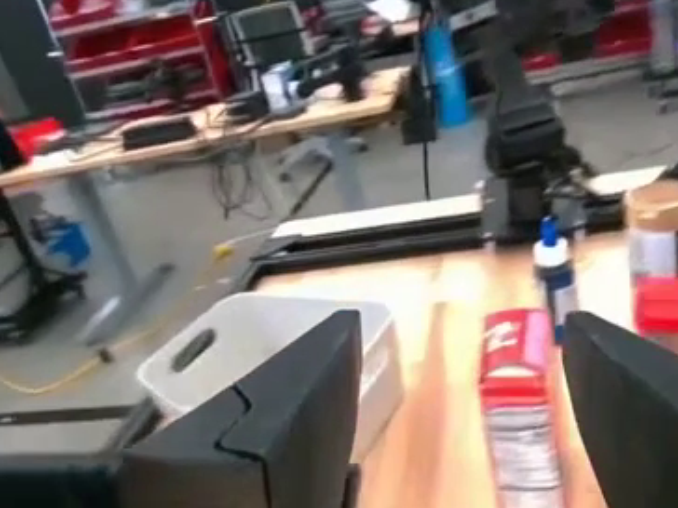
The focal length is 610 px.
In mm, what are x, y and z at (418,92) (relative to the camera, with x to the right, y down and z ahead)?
(314, -638, 2337)

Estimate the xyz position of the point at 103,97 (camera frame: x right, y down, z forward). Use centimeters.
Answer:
(-180.0, -121.3, 485.3)

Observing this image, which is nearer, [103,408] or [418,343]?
[418,343]

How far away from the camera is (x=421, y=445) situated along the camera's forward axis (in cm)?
46.8

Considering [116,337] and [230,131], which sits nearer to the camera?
[230,131]

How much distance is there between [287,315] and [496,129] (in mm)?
314

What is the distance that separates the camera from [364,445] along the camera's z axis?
0.474 m

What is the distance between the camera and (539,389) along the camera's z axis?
318 mm

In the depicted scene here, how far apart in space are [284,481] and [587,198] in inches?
29.28

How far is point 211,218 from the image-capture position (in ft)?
12.728

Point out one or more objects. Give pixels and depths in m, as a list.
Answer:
- red box (515, 414): 0.328 m

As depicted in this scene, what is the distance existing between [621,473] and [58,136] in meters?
2.823

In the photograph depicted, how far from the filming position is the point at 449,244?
756 mm

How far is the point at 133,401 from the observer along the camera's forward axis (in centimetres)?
225.5

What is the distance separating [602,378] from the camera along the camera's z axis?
8.6 cm

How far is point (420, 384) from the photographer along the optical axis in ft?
1.762

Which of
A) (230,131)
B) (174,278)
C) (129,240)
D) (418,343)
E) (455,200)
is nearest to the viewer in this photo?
(418,343)

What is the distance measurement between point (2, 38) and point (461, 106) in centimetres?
344.2
